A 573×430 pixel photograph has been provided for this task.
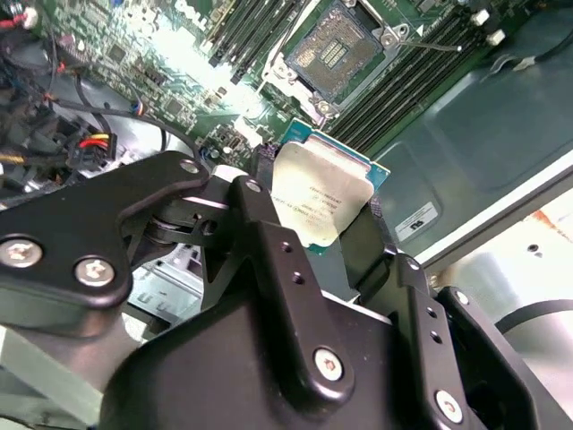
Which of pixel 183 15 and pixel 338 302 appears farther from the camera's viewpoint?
pixel 183 15

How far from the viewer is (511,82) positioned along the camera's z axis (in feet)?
0.789

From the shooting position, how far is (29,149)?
24.8cm

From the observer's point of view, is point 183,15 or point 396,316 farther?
point 183,15

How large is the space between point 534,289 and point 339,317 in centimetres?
34.0

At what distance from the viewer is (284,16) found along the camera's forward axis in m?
0.262

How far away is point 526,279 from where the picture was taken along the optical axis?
343mm

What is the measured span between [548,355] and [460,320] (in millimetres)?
267

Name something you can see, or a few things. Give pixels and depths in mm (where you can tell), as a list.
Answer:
- cpu (315, 192): 146 mm
- thin wire lever (438, 47)

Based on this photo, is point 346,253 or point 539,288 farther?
point 539,288

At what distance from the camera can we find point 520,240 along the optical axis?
368 millimetres

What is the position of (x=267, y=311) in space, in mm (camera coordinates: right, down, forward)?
(-4, 20, 73)

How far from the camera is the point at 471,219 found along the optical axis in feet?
0.605

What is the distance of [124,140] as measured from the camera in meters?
0.341

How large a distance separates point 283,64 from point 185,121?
101 millimetres

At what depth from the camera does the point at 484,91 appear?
260 millimetres

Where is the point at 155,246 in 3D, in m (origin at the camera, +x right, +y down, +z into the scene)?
(-0.037, 0.010, 0.101)
